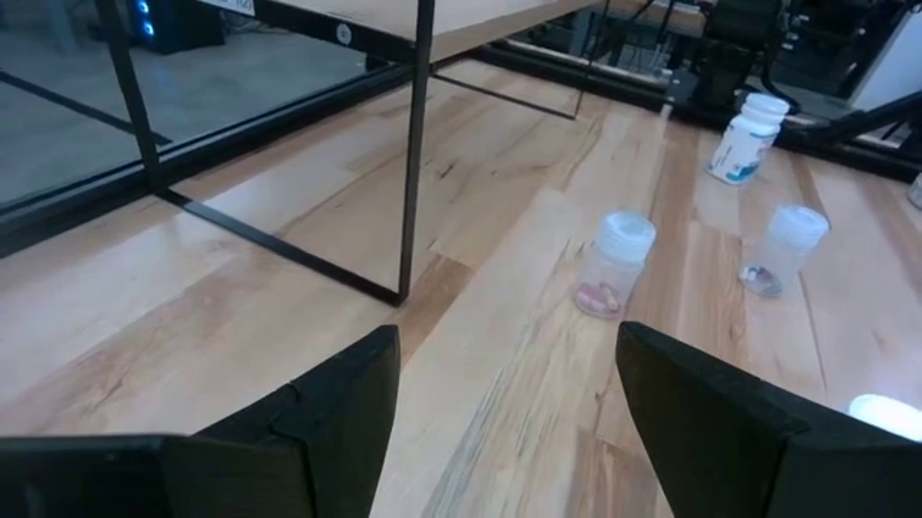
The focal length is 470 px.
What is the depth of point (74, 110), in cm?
212.1
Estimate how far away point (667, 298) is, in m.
0.32
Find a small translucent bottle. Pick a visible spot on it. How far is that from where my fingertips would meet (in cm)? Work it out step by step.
Where the fingertips would meet: at (508, 346), depth ~ 11.0 cm
Small translucent bottle: at (615, 253), depth ~ 27.0 cm
Ahead = object depth - fingertip depth = 27.0 - 11.0 = 16.0 cm
Right of the fingertips ~ 7.7 cm
Down from the fingertips ~ -2.5 cm
Total distance = sqrt(ahead**2 + right**2 + down**2) = sqrt(16.0**2 + 7.7**2 + (-2.5)**2) = 17.9 cm
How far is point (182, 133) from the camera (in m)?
2.10
